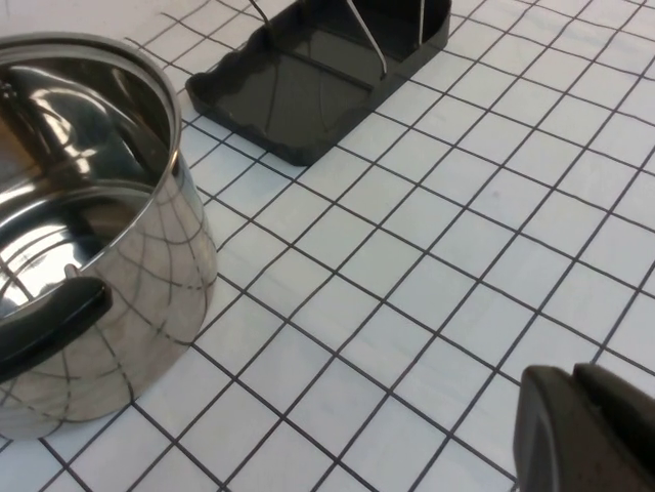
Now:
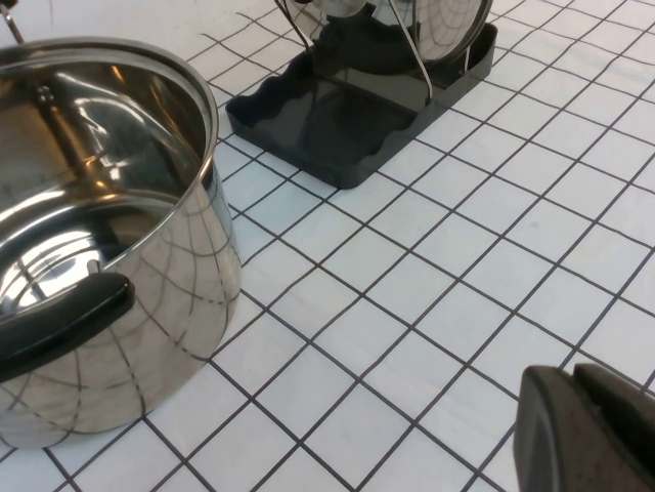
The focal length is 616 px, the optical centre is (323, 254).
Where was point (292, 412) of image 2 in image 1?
[273, 389]
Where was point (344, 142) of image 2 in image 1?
[310, 120]
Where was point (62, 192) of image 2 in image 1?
[32, 186]
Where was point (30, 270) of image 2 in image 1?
[10, 265]
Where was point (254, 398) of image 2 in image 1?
[237, 377]
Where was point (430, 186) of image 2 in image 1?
[395, 160]
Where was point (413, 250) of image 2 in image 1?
[382, 226]
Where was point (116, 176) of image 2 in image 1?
[83, 167]
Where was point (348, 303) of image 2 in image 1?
[322, 281]
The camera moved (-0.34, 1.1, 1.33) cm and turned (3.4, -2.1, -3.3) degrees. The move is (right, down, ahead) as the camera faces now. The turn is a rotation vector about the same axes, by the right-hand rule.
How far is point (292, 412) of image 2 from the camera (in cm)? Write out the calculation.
Match in image 1: (273, 389)
Lens distortion: small
Corrected for the turn = (273, 389) rotated by (-3.4, 2.1, 3.3) degrees = (286, 425)
Parallax in y = 425 − 412 = 13 px
Pixels from centre = 425 − 254 = 171 px
Depth = (focal length × move down − pixels from centre × move ahead) ÷ parallax = (616 × 1.1 − 171 × 1.33) ÷ 13 = (677.6 − 227.43) ÷ 13 = 450.17 ÷ 13 = 34.6 cm
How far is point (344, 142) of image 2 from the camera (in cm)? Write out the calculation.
Match in image 1: (310, 120)
Lens distortion: small
Corrected for the turn = (310, 120) rotated by (-3.4, 2.1, 3.3) degrees = (339, 158)
Parallax in y = 158 − 142 = 16 px
Pixels from centre = 158 − 254 = -96 px
Depth = (focal length × move down − pixels from centre × move ahead) ÷ parallax = (616 × 1.1 − (-96) × 1.33) ÷ 16 = (677.6 − (-127.68)) ÷ 16 = 805.28 ÷ 16 = 50.3 cm
